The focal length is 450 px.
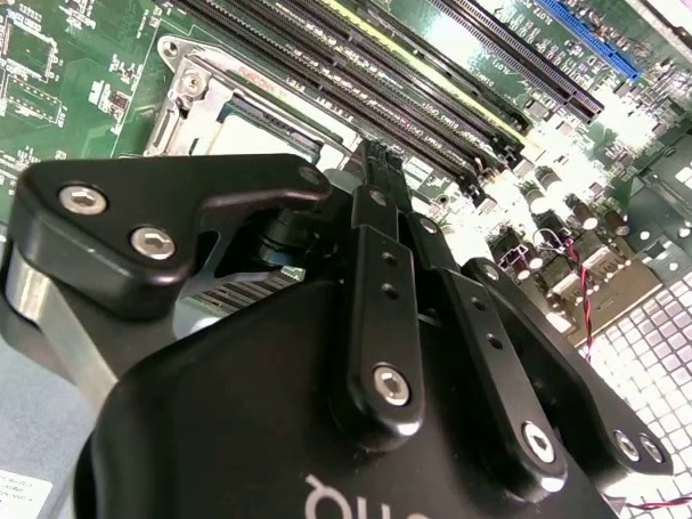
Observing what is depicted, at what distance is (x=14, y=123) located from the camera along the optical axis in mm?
184

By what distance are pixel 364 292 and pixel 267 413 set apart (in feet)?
0.10

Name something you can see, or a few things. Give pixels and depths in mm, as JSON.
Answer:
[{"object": "socket", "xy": [195, 100], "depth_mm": 171}]

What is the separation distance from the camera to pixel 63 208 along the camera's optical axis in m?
0.07

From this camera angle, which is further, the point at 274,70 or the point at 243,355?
the point at 274,70

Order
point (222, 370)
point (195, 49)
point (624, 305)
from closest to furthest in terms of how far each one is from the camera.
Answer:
point (222, 370) → point (195, 49) → point (624, 305)

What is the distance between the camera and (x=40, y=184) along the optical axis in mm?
71

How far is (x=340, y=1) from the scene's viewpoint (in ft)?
0.51

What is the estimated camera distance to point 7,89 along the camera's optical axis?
0.17 meters

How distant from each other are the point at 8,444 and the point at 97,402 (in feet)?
0.42

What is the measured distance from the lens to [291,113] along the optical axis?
0.18 meters

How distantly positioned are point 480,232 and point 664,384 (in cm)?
9.4

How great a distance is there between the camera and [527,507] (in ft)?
0.23

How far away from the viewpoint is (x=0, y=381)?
171mm

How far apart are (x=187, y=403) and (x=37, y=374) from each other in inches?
6.42

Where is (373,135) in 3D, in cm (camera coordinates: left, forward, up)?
(-1.1, 18.7, 5.2)

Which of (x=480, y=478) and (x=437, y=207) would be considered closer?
(x=480, y=478)

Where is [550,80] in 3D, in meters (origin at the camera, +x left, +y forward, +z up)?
(-0.076, 0.168, 0.067)
